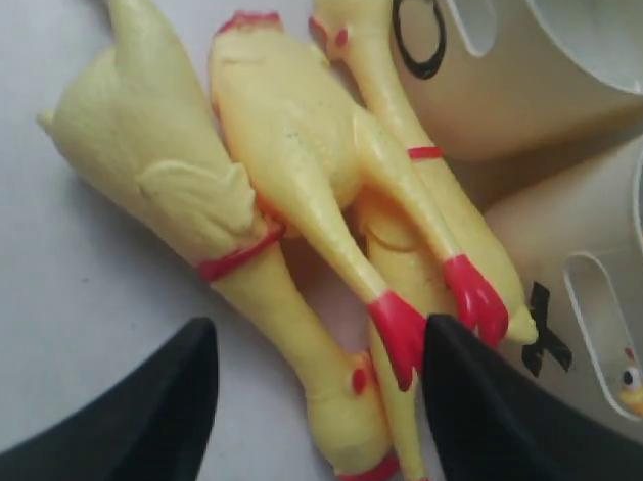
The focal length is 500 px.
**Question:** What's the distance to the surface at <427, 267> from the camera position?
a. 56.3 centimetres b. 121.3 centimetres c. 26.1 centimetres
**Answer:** c.

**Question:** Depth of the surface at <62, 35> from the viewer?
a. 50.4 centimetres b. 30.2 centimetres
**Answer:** b.

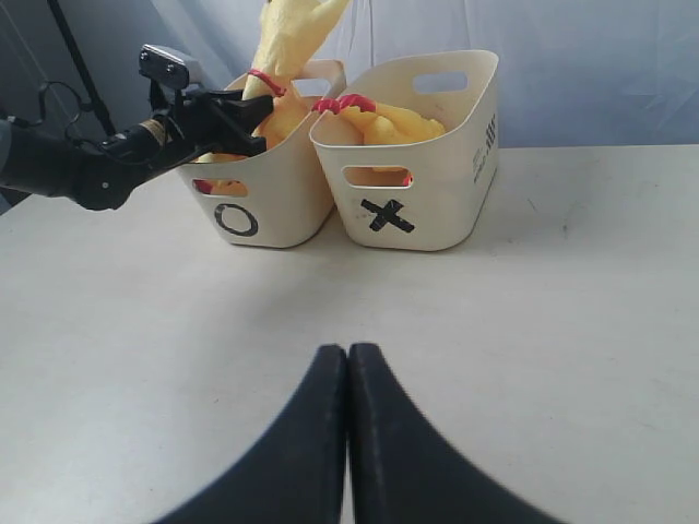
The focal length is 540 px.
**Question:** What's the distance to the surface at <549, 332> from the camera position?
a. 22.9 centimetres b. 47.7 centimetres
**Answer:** b.

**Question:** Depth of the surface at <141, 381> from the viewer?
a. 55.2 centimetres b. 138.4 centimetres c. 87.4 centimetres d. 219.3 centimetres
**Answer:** a.

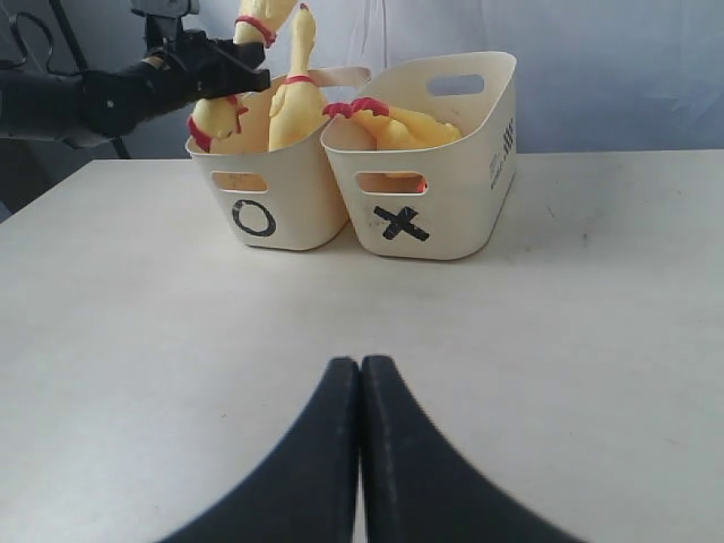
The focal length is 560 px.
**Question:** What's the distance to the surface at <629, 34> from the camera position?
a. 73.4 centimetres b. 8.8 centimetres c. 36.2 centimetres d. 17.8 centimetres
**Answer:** a.

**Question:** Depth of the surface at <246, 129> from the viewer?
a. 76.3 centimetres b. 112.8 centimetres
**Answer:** a.

